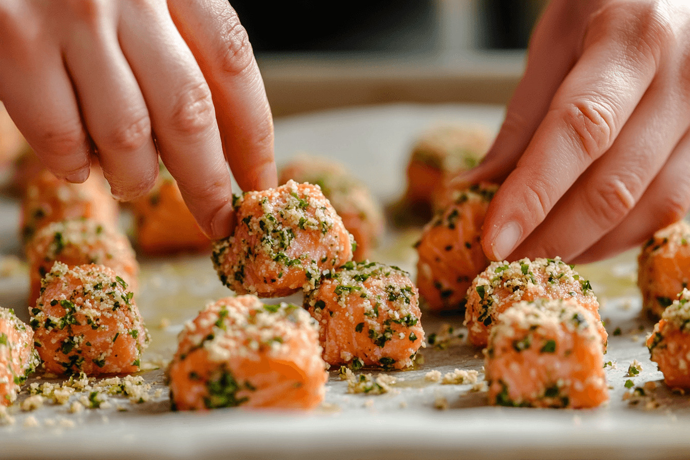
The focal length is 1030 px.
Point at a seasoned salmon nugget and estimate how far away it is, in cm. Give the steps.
Position in the image: (248, 357)
Opposite edges: (172, 361), (320, 355)
Span in the image = √((320 − 172)² + (361 − 355)²) = 148 px
Actual span ≈ 3.8 cm
Distance from the camera = focal length × actual span ÷ span in the image = 1030 × 3.8 ÷ 148 = 26.4 cm
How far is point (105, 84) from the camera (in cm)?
28.3
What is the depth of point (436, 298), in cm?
37.1
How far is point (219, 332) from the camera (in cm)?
26.7
